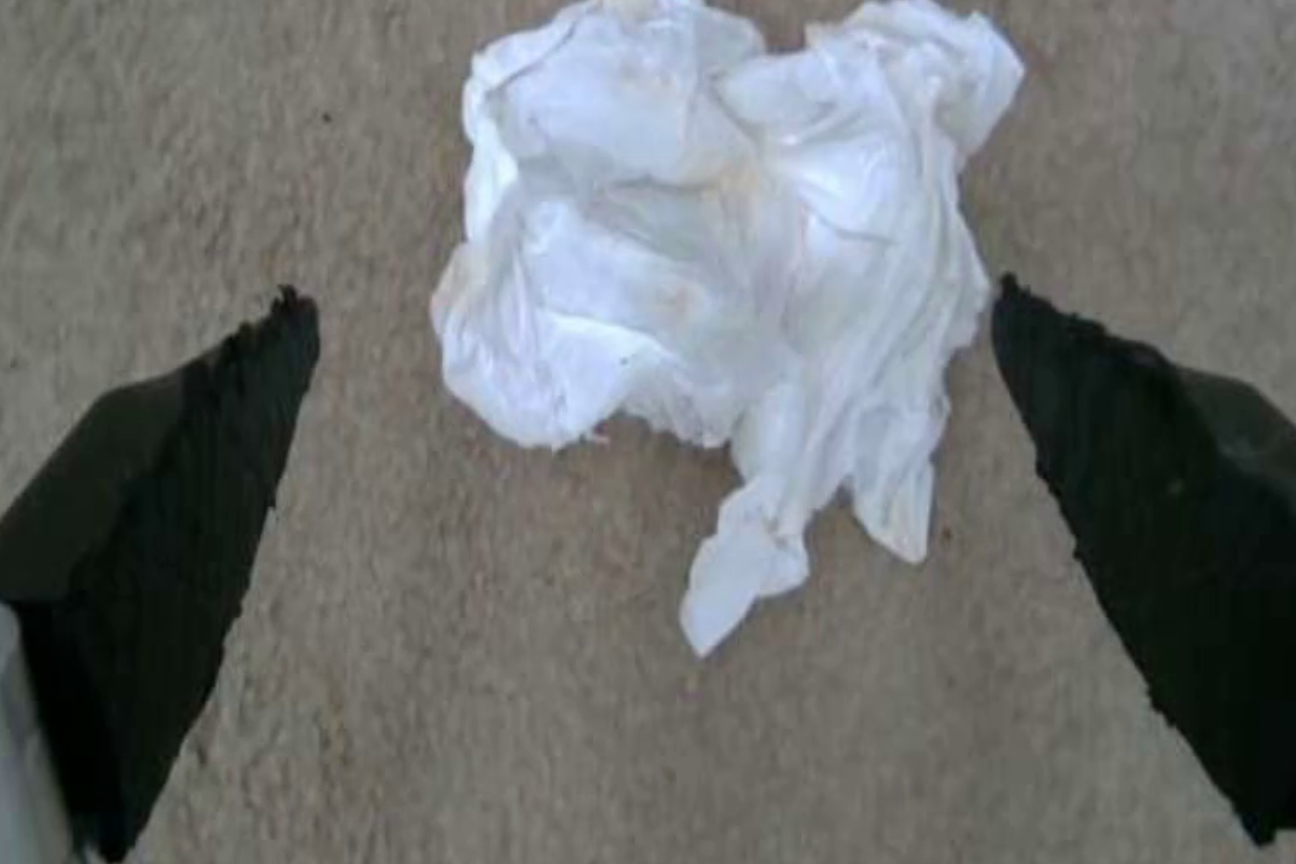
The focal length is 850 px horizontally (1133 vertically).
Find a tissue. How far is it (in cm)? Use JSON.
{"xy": [717, 257], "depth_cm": 15.8}
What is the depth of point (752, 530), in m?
0.161
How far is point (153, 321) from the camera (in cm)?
18.4
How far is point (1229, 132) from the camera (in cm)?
18.0
